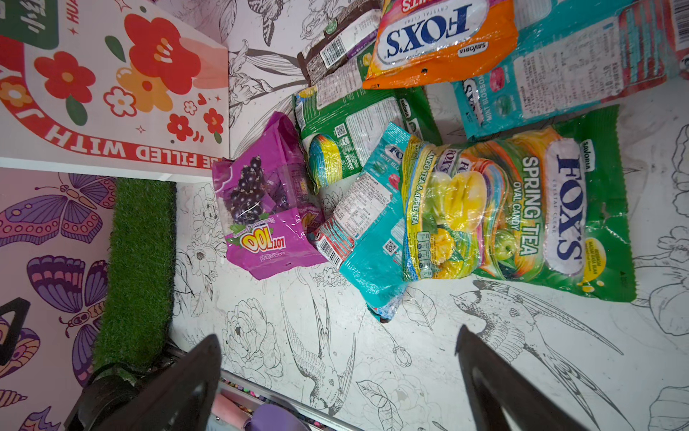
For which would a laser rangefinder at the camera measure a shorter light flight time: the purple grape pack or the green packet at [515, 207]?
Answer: The green packet
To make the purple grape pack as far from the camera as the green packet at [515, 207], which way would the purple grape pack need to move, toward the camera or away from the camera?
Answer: Toward the camera
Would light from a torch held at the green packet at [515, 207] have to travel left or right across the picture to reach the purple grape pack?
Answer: Left
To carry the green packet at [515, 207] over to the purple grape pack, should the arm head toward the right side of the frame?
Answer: No
